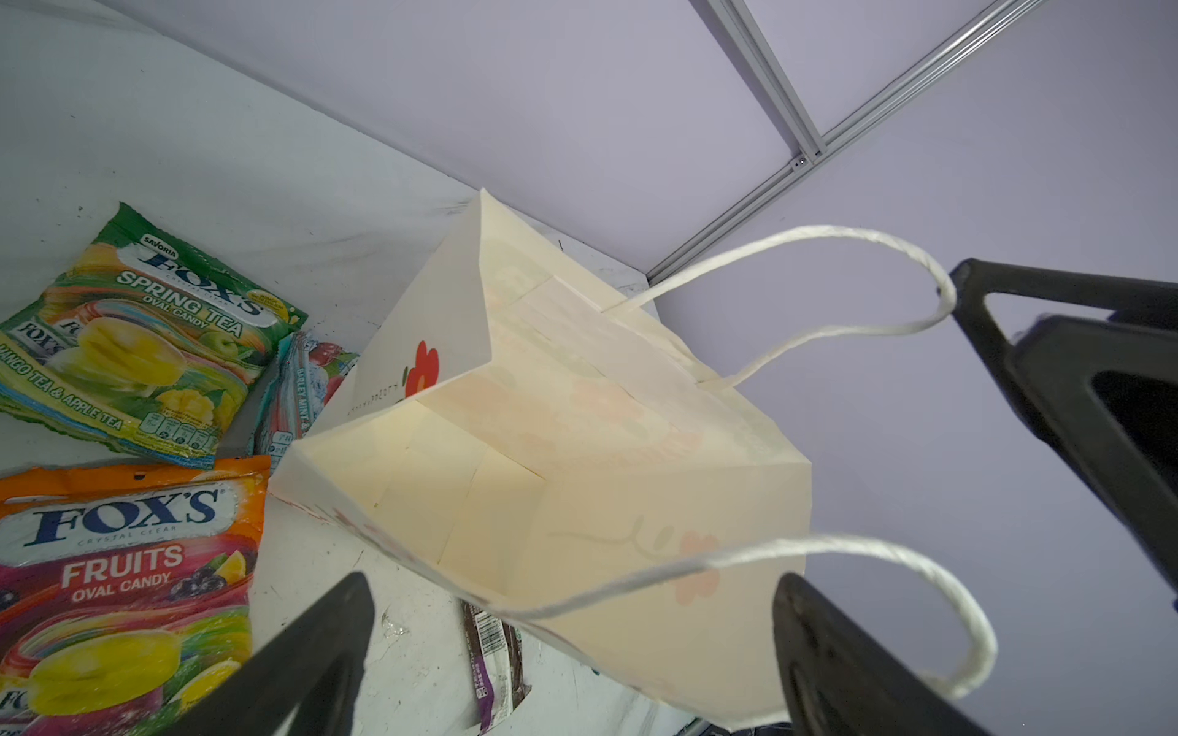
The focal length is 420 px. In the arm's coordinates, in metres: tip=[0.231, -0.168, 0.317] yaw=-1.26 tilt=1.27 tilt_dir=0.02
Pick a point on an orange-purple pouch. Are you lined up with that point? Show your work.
Orange-purple pouch: pixel (121, 575)
Going straight down, the gripper lands at: (256, 686)
Offset right in the image ≈ -0.089 m
Offset up in the image ≈ 0.040 m
Image right, in the arm's axes = (cos(yaw), sin(yaw)) = (cos(-1.26), sin(-1.26)) = (0.306, -0.952)
Image up, in the arm's axes = (-sin(yaw), cos(yaw)) = (0.952, 0.306)
Move = offset right * image right + offset up * image up = -0.089 * (0.306, -0.952) + 0.040 * (0.952, 0.306) = (0.011, 0.097) m
Target = tip + move = (0.231, -0.168) + (0.011, 0.097) = (0.242, -0.071) m
Length of the move = sqrt(0.011^2 + 0.097^2) = 0.098 m
Lined up (within 0.02 m)? 0.098 >= 0.02, so no
